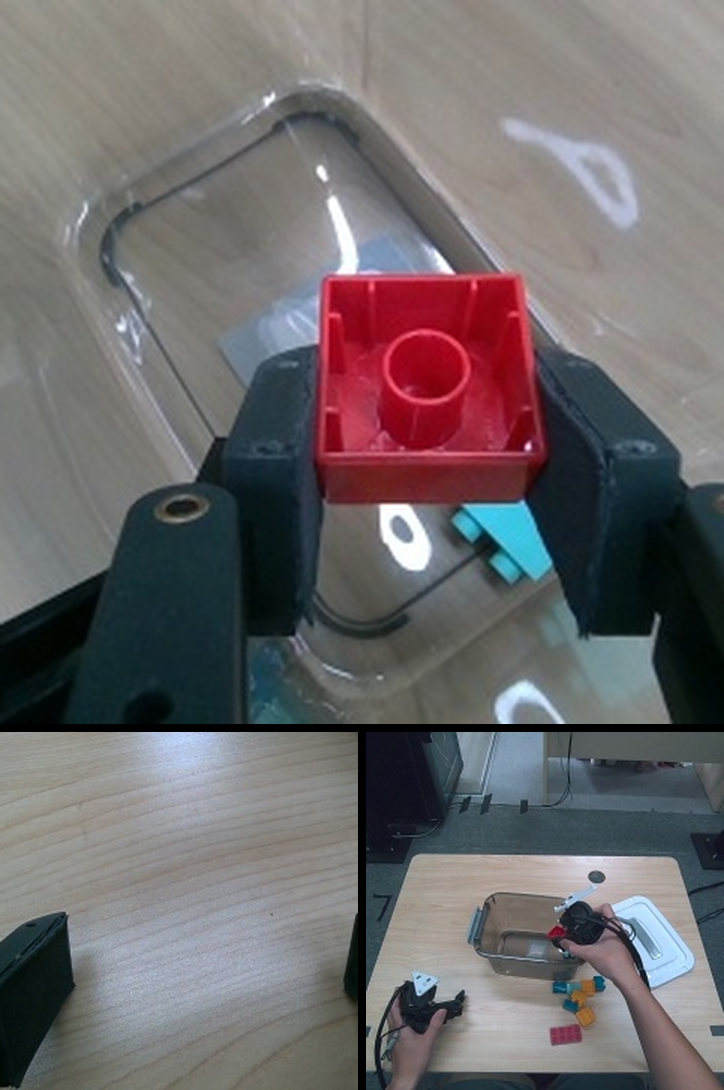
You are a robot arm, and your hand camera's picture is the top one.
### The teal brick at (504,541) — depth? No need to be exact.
approx. 19 cm

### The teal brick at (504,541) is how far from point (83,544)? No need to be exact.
approx. 13 cm

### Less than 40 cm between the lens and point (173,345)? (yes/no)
yes

